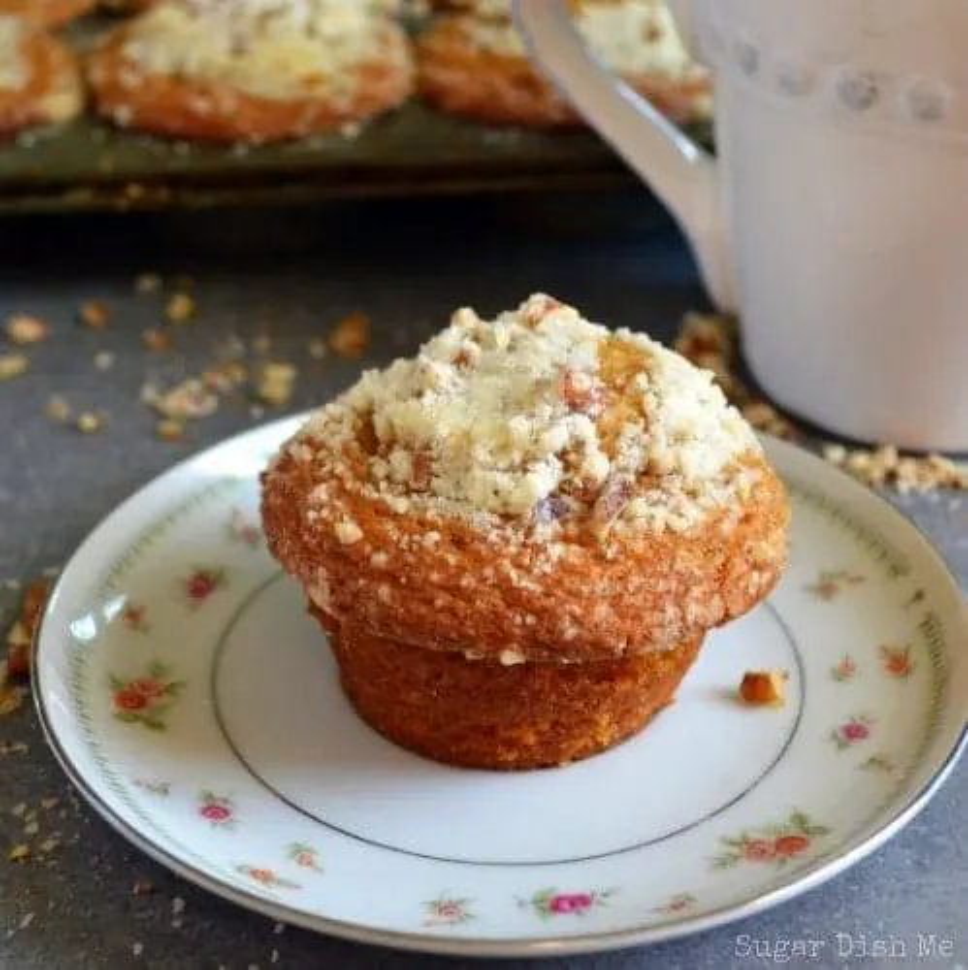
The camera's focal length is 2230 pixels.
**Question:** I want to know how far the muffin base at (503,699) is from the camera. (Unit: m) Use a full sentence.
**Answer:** The muffin base at (503,699) is at a depth of 0.339 metres.

